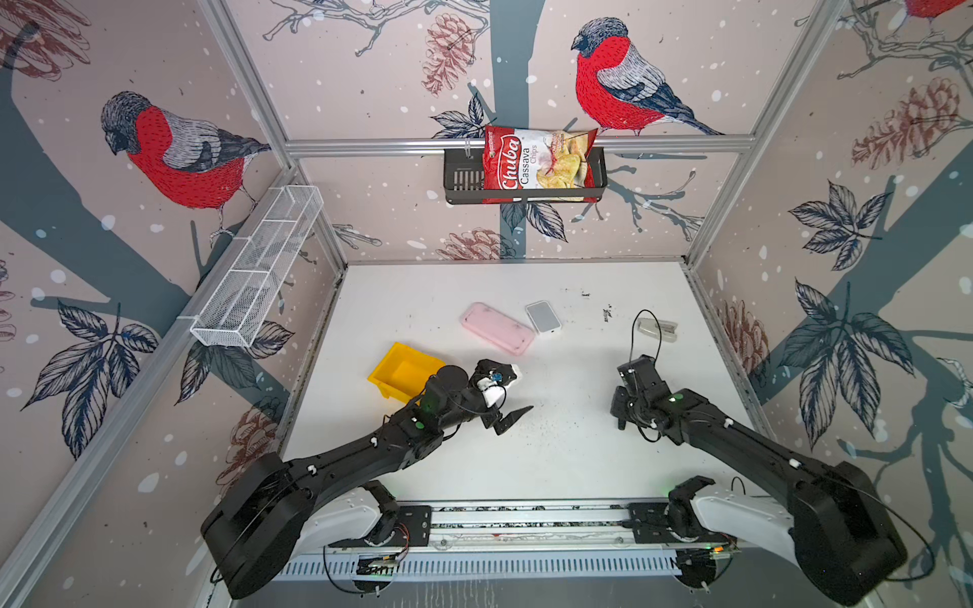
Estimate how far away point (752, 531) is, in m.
0.531
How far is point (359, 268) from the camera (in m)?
1.241
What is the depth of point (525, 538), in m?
0.735
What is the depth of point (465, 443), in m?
0.859
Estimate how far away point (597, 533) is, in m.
0.740
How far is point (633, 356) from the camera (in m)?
0.691
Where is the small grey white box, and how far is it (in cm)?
(544, 319), 106.2 cm
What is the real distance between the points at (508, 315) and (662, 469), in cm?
54.0
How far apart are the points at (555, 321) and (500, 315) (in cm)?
15.7
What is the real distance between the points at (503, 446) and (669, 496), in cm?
35.0
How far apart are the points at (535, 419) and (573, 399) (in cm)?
11.1
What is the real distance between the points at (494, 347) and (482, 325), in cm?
7.7
